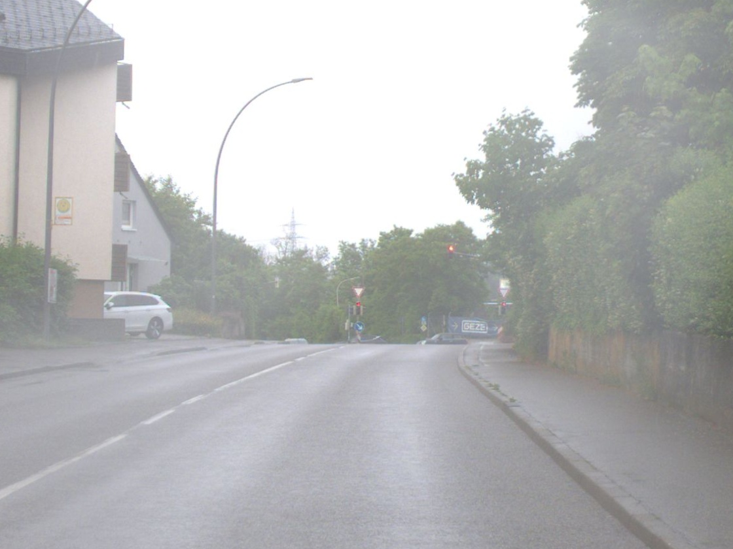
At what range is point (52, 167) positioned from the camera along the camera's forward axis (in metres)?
63.5

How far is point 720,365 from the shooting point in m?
23.0

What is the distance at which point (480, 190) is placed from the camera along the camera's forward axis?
4503cm

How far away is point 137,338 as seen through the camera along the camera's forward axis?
208 feet

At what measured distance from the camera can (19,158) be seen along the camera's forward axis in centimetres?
6049

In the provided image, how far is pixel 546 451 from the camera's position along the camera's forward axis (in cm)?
1994

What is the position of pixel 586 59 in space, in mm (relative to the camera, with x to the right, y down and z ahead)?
(4277, -4165, 43621)

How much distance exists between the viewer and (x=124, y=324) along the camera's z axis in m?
63.5

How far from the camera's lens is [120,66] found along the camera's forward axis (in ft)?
215

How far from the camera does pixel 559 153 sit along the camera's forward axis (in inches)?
1824

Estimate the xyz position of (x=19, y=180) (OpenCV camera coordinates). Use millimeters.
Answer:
(-9367, -2540, 60550)

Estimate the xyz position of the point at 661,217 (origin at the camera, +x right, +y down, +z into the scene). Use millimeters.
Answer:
(3432, -660, 26060)

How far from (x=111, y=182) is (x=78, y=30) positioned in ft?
15.3
